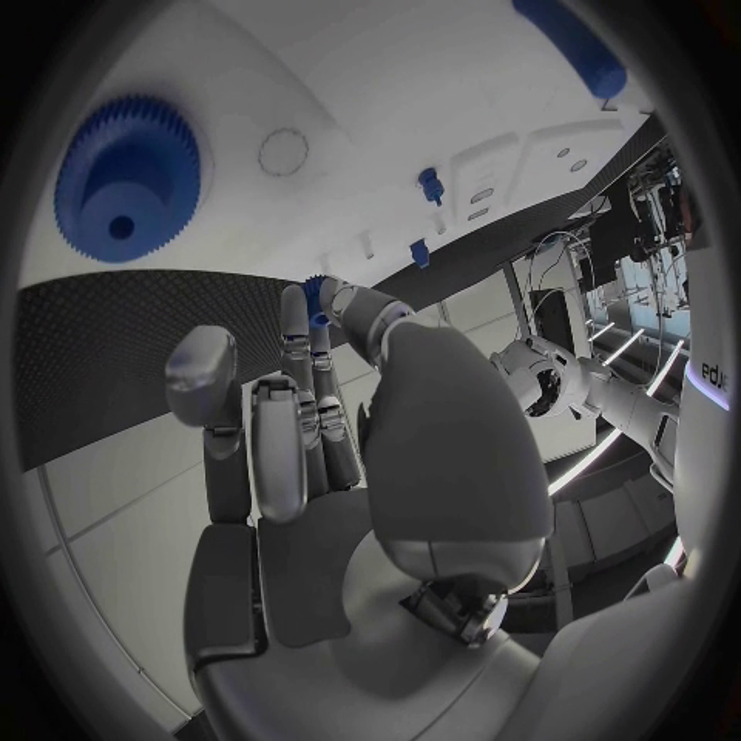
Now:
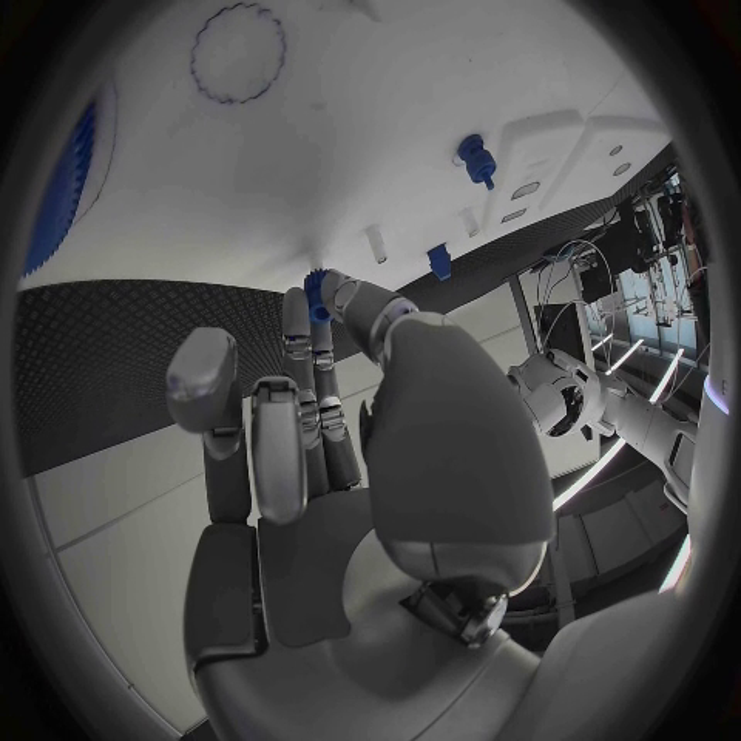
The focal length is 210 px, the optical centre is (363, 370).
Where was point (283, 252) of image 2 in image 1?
[298, 252]
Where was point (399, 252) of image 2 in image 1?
[383, 248]
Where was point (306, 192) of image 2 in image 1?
[316, 215]
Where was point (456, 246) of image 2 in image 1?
[430, 241]
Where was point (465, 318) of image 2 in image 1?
[458, 305]
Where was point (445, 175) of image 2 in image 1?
[411, 194]
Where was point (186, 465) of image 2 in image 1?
[192, 452]
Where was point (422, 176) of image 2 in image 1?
[394, 198]
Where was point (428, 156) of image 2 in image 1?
[396, 186]
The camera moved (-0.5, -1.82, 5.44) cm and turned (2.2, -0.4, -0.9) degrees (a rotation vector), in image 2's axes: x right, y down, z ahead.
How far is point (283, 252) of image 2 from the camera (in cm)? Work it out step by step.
Match in image 1: (298, 252)
Lens distortion: too large to triangulate
Depth by eye ≈ 11.2 cm
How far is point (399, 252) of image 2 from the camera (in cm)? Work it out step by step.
Match in image 1: (383, 248)
Lens distortion: too large to triangulate
Depth by eye ≈ 17.5 cm
